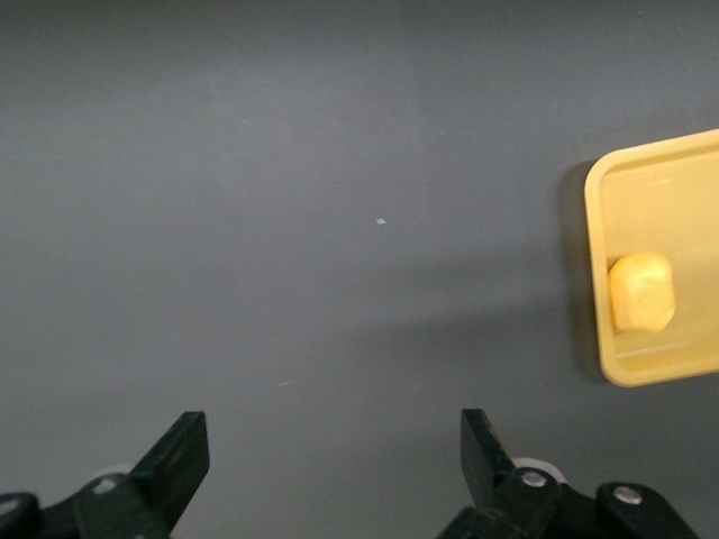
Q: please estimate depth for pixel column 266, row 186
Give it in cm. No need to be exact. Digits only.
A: 47
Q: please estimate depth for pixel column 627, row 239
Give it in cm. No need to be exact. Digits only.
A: 48
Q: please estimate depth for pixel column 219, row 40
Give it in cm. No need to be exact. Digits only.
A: 44
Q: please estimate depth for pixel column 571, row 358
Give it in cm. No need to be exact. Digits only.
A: 51
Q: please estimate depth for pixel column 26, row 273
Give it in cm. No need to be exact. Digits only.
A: 49
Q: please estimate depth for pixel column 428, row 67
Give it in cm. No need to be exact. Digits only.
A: 45
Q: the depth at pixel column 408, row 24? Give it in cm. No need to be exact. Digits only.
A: 44
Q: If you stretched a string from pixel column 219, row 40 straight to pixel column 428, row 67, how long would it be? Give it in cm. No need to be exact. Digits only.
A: 22
